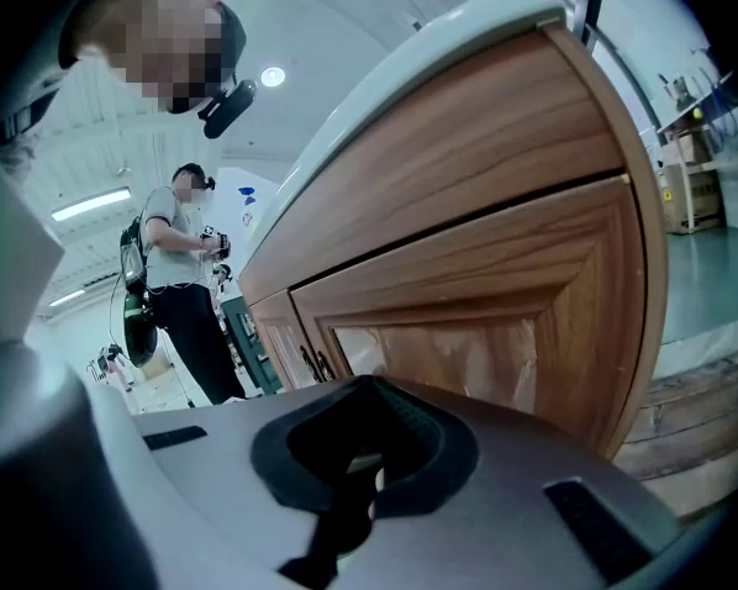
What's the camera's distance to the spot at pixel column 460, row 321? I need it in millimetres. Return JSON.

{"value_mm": 94}

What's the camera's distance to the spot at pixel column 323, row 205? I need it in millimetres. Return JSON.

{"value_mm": 127}

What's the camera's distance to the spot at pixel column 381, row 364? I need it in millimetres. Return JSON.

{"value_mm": 156}

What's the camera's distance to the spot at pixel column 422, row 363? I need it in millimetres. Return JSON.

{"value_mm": 125}

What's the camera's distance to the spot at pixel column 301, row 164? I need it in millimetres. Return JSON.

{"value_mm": 122}

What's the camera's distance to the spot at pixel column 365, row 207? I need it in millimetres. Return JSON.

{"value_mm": 105}

